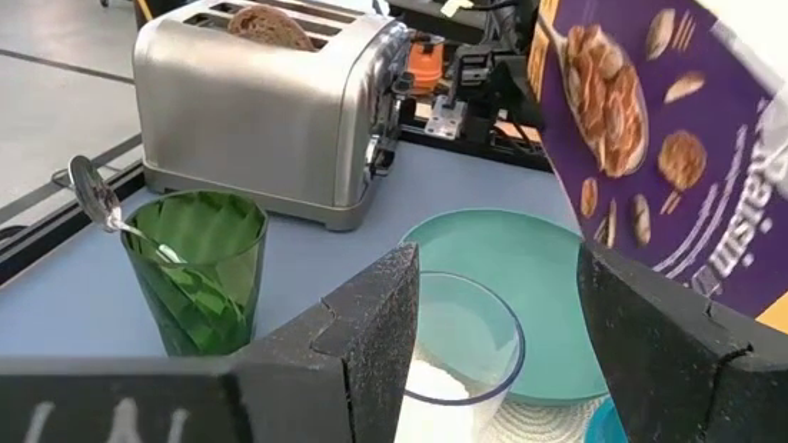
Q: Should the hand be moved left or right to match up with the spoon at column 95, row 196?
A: Left for the spoon at column 95, row 196.
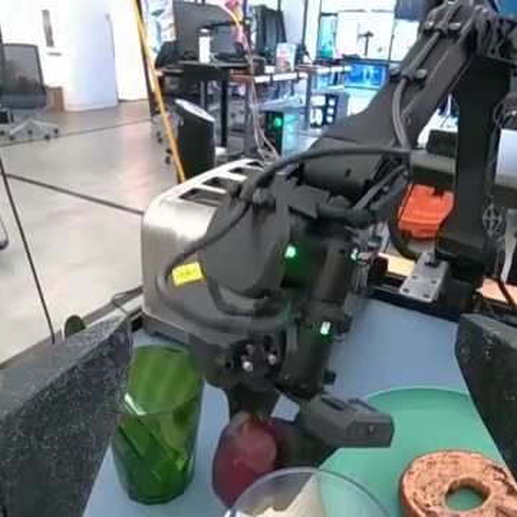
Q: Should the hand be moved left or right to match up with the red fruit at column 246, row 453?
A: Left for the red fruit at column 246, row 453.
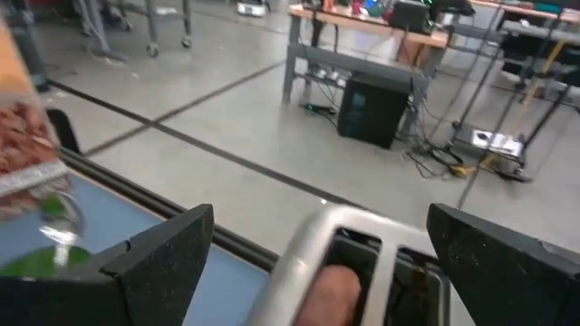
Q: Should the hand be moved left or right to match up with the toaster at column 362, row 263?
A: Right for the toaster at column 362, row 263.
